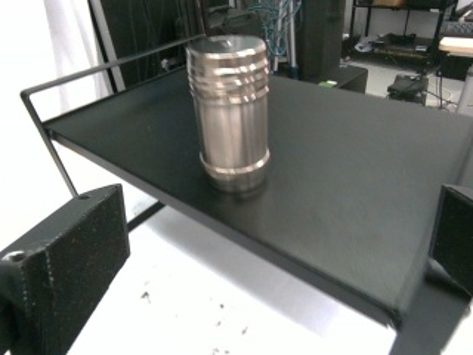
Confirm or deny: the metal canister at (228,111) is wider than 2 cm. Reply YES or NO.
YES
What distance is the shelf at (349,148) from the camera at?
about 22.4 cm
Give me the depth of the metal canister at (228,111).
about 16.2 cm
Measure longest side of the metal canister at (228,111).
about 8.5 cm
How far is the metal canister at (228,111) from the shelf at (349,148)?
about 10.3 cm
